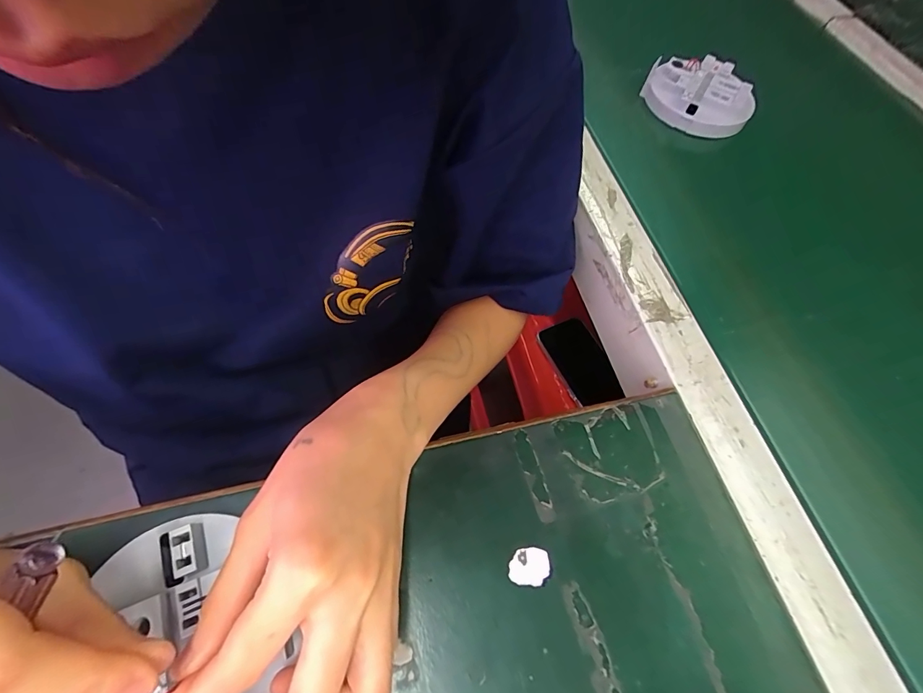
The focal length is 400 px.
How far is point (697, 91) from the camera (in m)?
0.382
